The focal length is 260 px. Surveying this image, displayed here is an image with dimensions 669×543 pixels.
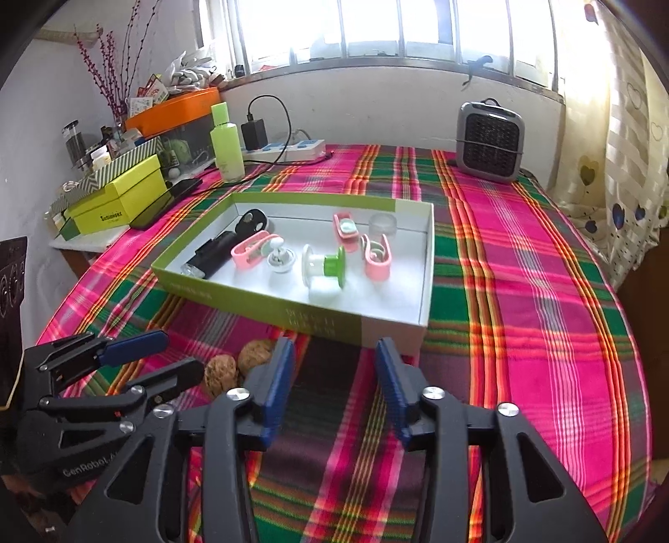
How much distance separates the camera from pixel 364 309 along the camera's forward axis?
19.1 cm

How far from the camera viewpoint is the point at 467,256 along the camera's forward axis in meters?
0.225

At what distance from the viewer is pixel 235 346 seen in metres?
0.178

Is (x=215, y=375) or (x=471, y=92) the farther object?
(x=471, y=92)

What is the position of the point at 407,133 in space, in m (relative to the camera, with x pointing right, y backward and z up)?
(0.186, -0.544, 0.366)

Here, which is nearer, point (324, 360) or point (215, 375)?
point (215, 375)

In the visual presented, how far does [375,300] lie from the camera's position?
0.643 ft

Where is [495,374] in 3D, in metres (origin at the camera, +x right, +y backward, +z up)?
(0.109, -0.139, -0.063)

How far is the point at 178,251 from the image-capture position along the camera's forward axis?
0.233 m

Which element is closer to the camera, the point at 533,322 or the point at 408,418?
the point at 408,418

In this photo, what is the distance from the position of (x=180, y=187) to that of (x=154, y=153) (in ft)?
0.544

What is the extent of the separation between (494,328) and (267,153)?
496mm

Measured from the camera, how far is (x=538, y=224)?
259 mm

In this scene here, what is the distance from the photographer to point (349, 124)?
56.7 centimetres

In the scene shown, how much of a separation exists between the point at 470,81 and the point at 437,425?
2.221ft

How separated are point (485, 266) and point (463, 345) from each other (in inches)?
3.71

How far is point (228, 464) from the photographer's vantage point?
48mm
